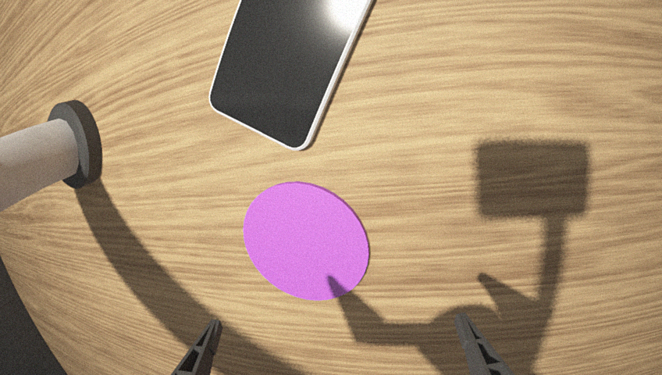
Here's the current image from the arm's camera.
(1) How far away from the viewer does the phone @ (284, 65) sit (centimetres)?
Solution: 18.5 cm
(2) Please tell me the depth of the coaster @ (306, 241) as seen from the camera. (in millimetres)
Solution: 226 mm
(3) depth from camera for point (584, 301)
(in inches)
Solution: 7.3 in
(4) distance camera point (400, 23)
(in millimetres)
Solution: 167 mm
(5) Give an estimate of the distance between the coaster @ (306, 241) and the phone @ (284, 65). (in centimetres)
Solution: 11.6 cm
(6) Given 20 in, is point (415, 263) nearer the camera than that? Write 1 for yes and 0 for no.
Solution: 1
